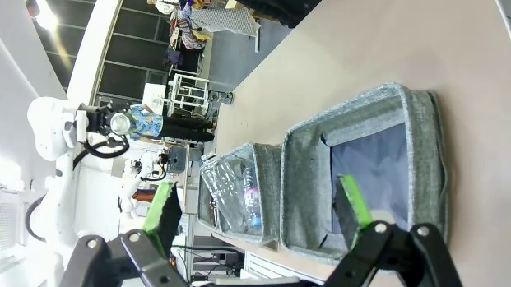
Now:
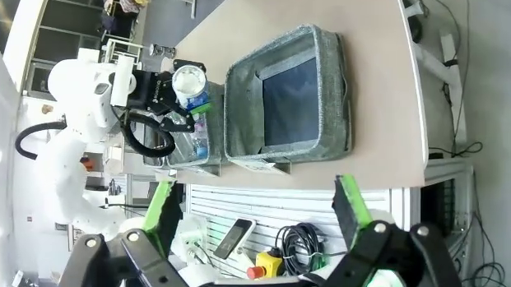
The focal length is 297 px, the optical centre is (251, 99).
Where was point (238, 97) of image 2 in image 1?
[298, 168]
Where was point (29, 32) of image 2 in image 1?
[93, 66]
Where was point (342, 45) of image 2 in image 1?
[438, 110]
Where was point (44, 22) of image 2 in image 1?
[108, 57]
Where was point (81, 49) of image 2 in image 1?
[147, 84]
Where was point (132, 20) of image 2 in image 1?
[199, 54]
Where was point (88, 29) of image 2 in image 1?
[154, 63]
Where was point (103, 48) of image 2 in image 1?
[169, 82]
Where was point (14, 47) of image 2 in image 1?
[78, 80]
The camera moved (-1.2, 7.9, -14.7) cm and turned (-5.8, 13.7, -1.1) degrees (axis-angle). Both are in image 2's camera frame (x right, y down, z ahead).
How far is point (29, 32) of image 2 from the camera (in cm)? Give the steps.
In image 1: (93, 66)
Lens distortion: too large to triangulate
Estimated depth ≈ 459.3 cm
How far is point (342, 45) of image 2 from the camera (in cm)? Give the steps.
In image 1: (438, 110)
Lens distortion: too large to triangulate
Estimated depth ≈ 52.4 cm
